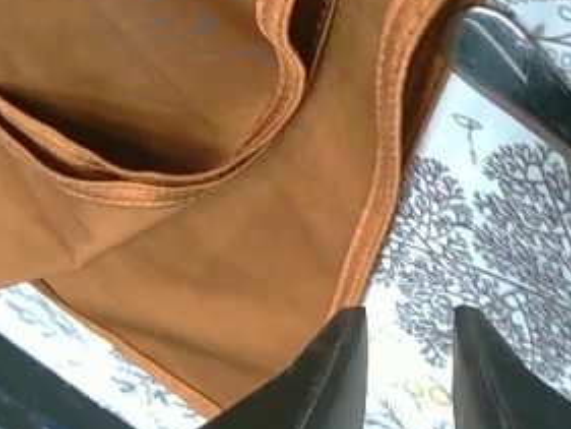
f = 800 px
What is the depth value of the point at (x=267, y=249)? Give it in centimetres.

23.3 cm

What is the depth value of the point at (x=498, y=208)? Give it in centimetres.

17.1 cm

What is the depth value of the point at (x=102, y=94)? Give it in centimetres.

24.0 cm

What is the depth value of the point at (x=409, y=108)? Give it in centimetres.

16.4 cm

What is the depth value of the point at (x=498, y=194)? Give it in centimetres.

16.9 cm

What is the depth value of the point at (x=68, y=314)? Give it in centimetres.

36.1 cm

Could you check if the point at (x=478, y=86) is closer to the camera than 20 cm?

yes

